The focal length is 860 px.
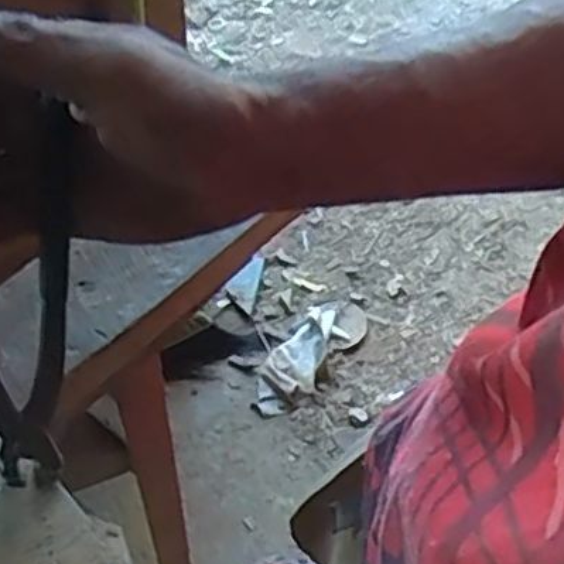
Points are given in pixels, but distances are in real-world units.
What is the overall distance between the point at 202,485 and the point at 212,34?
112.7 centimetres

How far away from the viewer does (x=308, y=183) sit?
0.367m

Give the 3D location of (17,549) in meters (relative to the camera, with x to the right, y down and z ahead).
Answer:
(-0.129, 0.131, 0.404)

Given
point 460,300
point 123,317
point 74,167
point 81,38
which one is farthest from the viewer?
point 460,300

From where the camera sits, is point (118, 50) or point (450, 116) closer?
point (118, 50)

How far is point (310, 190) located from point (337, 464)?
1.098 metres

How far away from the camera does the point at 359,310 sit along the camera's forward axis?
60.64 inches

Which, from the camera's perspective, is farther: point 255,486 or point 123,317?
point 255,486

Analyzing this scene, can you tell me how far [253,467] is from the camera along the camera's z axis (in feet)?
4.570

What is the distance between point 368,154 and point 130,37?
0.116 metres

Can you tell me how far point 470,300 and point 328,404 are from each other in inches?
12.60

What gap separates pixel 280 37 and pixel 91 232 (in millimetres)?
1755

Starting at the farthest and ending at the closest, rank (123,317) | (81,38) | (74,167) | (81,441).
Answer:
1. (81,441)
2. (123,317)
3. (74,167)
4. (81,38)

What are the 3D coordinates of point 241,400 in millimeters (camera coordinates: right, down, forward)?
(-70, 204, 1463)

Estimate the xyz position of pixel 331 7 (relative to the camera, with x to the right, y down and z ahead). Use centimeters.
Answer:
(11.2, -64.0, 211.0)

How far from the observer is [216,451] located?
4.611ft

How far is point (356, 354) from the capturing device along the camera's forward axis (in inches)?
59.11

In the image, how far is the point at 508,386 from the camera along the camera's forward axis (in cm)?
32.9

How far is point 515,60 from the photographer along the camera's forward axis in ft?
1.215

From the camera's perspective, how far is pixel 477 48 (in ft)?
1.206

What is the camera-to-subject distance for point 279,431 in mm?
1425

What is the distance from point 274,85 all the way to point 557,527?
0.190m

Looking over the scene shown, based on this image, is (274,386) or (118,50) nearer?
(118,50)
